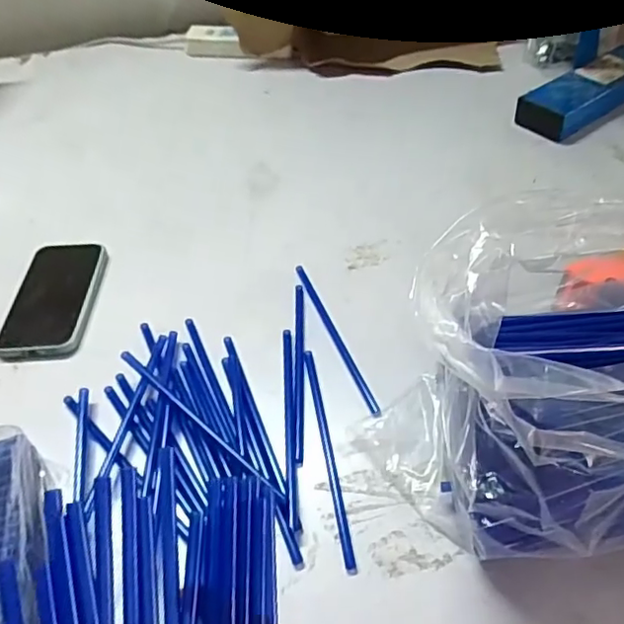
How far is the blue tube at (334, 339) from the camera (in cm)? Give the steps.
Edge pixels: (296, 266), (379, 416)
Actual span ≈ 17.6 cm
Span in pixels = sqrt((379 - 296)^2 + (416 - 266)^2) = 171 px
Focal length ≈ 580 px
Distance = focal length * actual span / span in pixels = 580 * 17.6 / 171 = 59.7 cm
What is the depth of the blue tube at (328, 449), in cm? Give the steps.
Edge pixels: (307, 350), (352, 574)
Actual span ≈ 20.0 cm
Span in pixels = sqrt((352 - 307)^2 + (574 - 350)^2) = 228 px
Distance = focal length * actual span / span in pixels = 580 * 20.0 / 228 = 50.9 cm
